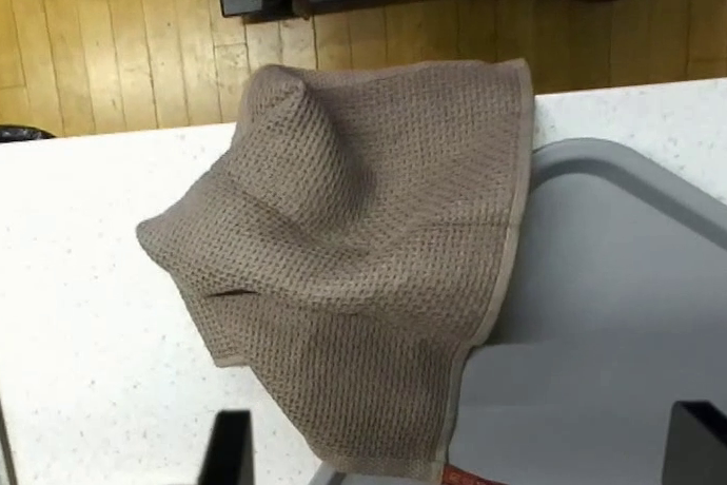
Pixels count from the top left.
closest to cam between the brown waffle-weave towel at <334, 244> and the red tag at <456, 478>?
brown waffle-weave towel
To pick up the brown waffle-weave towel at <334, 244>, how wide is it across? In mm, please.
202
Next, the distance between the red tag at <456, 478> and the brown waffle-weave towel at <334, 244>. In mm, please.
183
